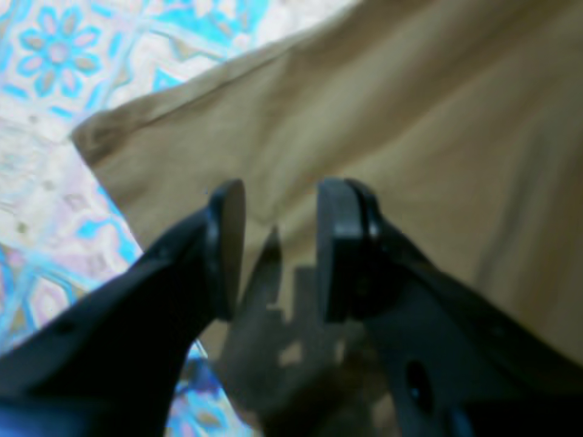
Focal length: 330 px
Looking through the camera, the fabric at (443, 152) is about 20.3 cm away.
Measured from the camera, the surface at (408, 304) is 7.7 cm away.
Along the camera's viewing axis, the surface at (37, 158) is 23.2 cm out.
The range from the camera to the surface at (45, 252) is 22.3 cm.
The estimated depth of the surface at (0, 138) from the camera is 23.7 cm.
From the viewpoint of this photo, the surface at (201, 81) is 22.5 cm away.
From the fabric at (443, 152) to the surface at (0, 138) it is 30.7 cm.
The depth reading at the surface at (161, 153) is 22.2 cm.
